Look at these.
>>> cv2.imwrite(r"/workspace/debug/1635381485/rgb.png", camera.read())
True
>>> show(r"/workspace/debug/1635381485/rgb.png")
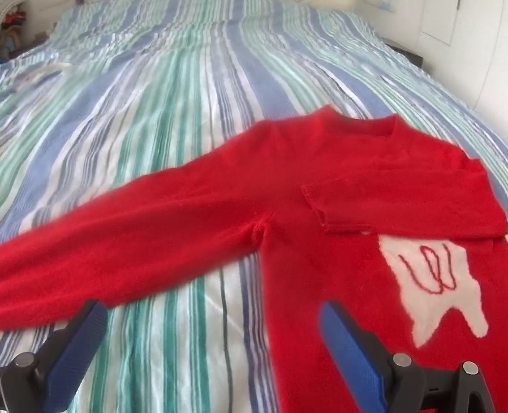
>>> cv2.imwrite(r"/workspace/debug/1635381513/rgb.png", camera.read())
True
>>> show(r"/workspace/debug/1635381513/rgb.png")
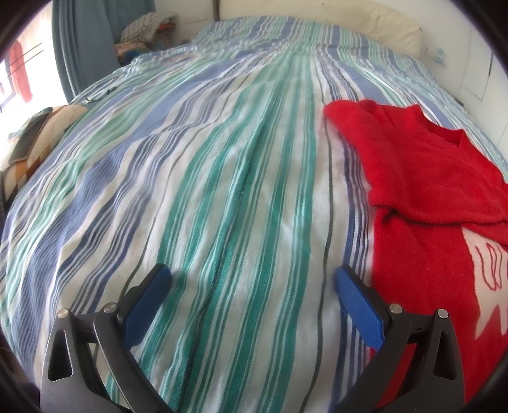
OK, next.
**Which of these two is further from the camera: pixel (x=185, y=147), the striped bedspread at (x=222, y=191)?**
Pixel (x=185, y=147).

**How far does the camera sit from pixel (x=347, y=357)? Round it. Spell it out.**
Three inches.

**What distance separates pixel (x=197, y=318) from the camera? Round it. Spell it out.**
Three inches.

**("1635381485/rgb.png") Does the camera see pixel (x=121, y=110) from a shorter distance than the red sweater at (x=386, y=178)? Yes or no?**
No.

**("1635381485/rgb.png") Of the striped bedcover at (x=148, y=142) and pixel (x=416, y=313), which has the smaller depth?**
Pixel (x=416, y=313).

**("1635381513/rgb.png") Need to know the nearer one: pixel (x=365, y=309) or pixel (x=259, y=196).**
Pixel (x=365, y=309).

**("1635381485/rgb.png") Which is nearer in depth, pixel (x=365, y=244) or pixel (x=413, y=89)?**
Pixel (x=365, y=244).

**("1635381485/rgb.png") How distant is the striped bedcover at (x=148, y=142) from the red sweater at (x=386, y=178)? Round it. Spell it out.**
Eleven inches.

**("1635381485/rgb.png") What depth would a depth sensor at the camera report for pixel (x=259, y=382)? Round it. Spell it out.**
Six inches.

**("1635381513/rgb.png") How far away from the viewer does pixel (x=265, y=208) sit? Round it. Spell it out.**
Five inches.

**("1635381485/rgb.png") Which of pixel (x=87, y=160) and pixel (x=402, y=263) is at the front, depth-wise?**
Pixel (x=402, y=263).

